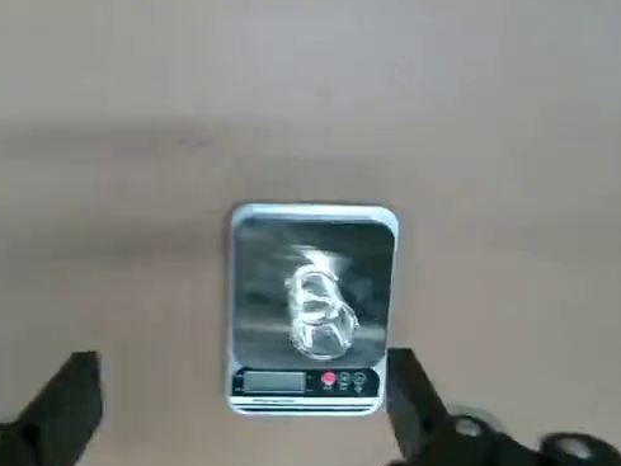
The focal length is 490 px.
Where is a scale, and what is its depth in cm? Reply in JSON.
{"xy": [311, 263], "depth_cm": 42.3}
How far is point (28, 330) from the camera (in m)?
0.450
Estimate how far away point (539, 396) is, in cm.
49.1
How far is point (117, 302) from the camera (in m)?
0.450
